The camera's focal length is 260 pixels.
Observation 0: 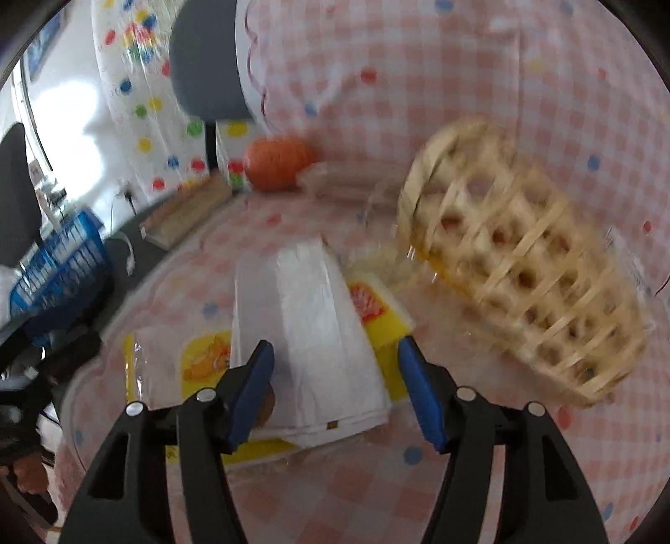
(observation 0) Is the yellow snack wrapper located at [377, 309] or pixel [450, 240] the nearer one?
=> pixel [450, 240]
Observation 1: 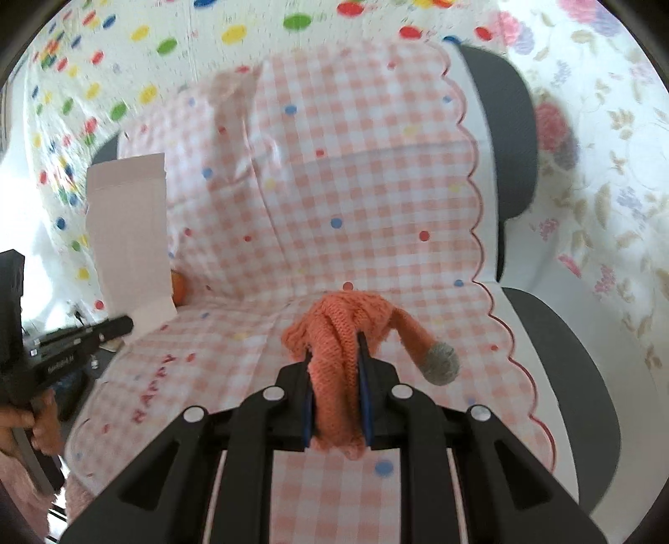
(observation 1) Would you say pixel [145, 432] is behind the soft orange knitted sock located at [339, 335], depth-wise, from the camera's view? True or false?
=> True
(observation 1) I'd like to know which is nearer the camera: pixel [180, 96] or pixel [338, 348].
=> pixel [338, 348]
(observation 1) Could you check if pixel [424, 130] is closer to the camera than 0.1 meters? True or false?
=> False
